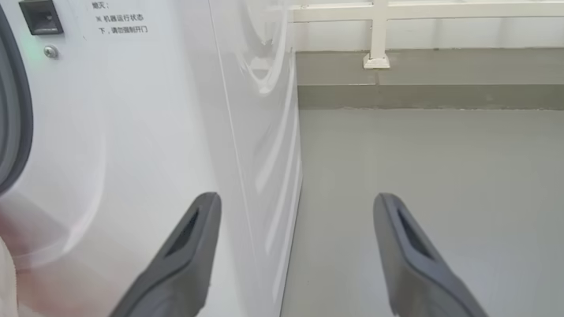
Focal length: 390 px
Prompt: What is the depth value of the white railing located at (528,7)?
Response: About 42.4 inches

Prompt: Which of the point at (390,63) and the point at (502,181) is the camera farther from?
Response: The point at (390,63)

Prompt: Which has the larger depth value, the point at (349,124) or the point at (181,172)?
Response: The point at (349,124)

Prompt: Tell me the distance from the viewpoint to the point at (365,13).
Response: About 45.6 inches

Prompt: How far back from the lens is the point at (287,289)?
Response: About 25.1 inches

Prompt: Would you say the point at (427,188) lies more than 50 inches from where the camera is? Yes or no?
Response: No

